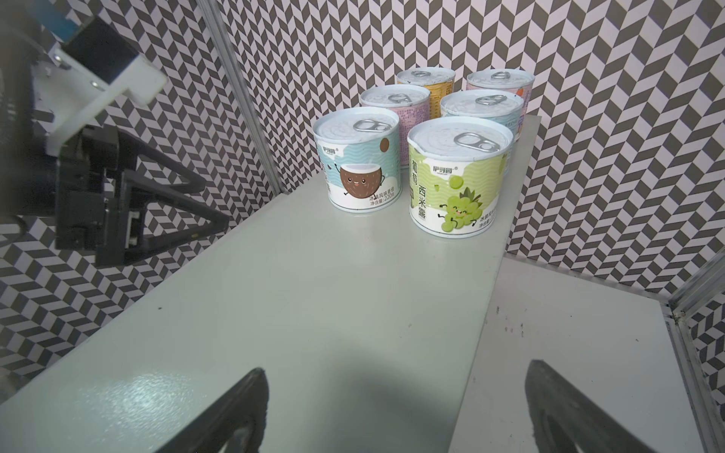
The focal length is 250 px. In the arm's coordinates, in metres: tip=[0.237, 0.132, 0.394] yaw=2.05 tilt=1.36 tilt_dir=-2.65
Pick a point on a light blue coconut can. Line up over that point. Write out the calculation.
Light blue coconut can: pixel (361, 165)
Spot straight below the gripper: (382, 415)
Gap right in the picture ≈ -0.011 m
Gap up in the picture ≈ 0.154 m
Picture right, in the arm's axes = (cos(yaw), sin(yaw)) = (cos(2.05), sin(2.05)) = (-0.461, 0.887)
Picture up, in the arm's axes = (-sin(yaw), cos(yaw)) = (-0.887, -0.461)
Move = gap right × picture right + gap up × picture up = -0.011 × (-0.461, 0.887) + 0.154 × (-0.887, -0.461) = (-0.132, -0.081) m
New position = tip + move = (0.237, 0.132) + (-0.132, -0.081) = (0.105, 0.051) m
Length of the move = √((-0.132)² + (-0.081)²) = 0.155 m
Lined up already (within 0.02 m)? 0.155 ≥ 0.02, so no
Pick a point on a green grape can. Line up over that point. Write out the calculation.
Green grape can: pixel (457, 181)
Spot straight below the gripper: (382, 415)
Gap right in the picture ≈ 0.055 m
Gap up in the picture ≈ 0.111 m
Picture right, in the arm's axes = (cos(yaw), sin(yaw)) = (cos(2.05), sin(2.05)) = (-0.461, 0.887)
Picture up, in the arm's axes = (-sin(yaw), cos(yaw)) = (-0.887, -0.461)
Move = gap right × picture right + gap up × picture up = 0.055 × (-0.461, 0.887) + 0.111 × (-0.887, -0.461) = (-0.124, -0.002) m
New position = tip + move = (0.237, 0.132) + (-0.124, -0.002) = (0.113, 0.130) m
Length of the move = √((-0.124)² + (-0.002)²) = 0.124 m
Lined up already (within 0.02 m)? 0.124 ≥ 0.02, so no
